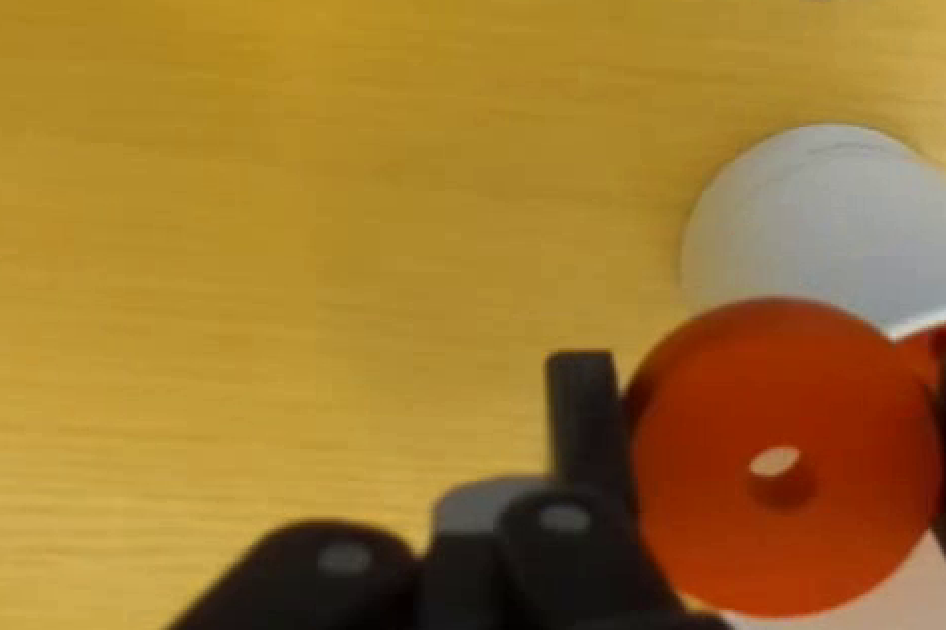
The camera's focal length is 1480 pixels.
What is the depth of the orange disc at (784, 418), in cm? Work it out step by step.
Physical size ≈ 3.6 cm
Opposite edges: (782, 300), (788, 616)
Size in the image = sqrt((788 - 782)^2 + (616 - 300)^2) = 316 px
Depth = focal length * physical size / size in the image = 1480 * 3.6 / 316 = 16.9 cm
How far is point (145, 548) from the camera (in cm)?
34.7
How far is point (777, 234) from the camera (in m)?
0.27
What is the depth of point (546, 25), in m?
0.30
